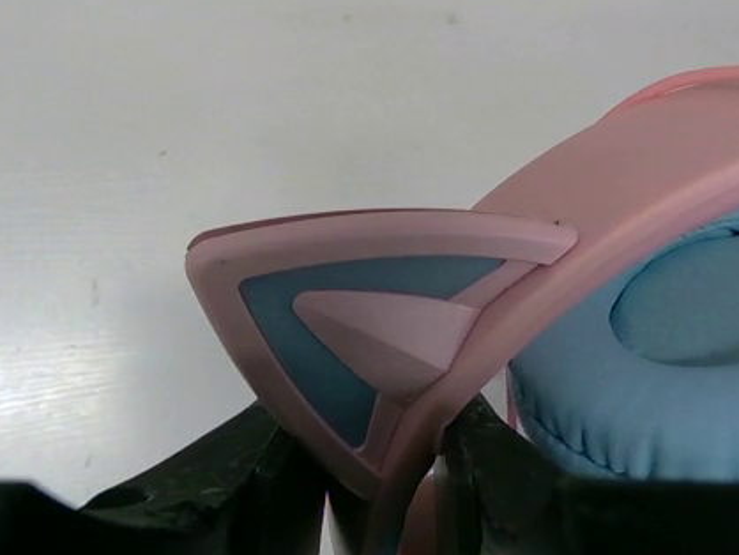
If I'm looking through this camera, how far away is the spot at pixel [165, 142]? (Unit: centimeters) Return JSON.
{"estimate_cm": 45.6}

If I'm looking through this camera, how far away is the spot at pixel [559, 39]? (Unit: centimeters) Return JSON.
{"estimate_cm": 55.6}

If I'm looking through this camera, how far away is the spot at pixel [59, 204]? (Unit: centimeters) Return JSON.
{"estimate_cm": 43.3}

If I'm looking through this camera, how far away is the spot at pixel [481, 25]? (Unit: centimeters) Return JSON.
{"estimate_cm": 53.6}

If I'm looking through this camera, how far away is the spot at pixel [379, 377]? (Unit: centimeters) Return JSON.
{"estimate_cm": 10.4}

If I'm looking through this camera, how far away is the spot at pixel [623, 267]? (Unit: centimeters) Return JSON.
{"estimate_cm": 10.0}

